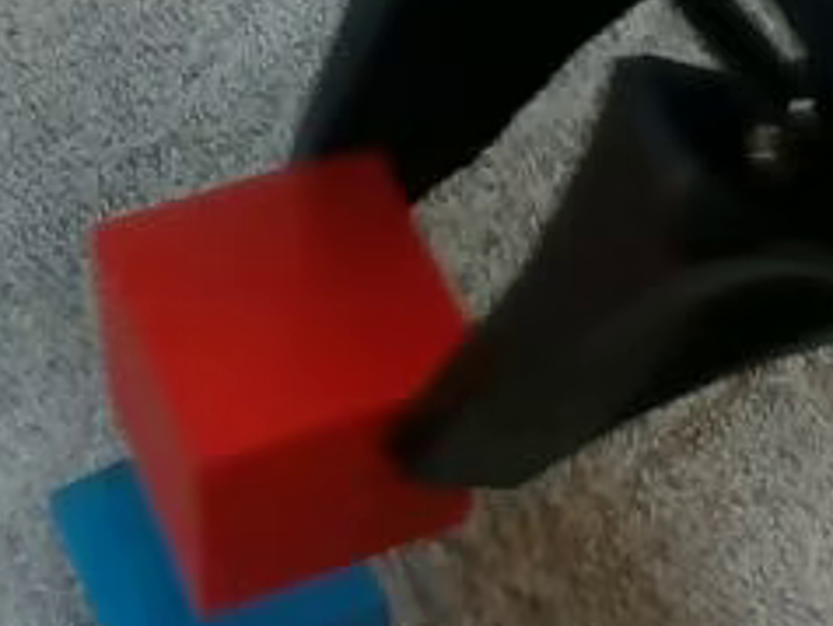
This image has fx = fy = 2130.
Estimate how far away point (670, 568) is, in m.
0.363
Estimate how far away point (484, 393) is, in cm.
23.6
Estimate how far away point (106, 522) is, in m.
0.324
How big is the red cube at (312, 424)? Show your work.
Real size ≈ 5.2 cm
Endpoints: (222, 185), (362, 558)
Apparent size = √((362 - 222)² + (558 - 185)²) = 398 px
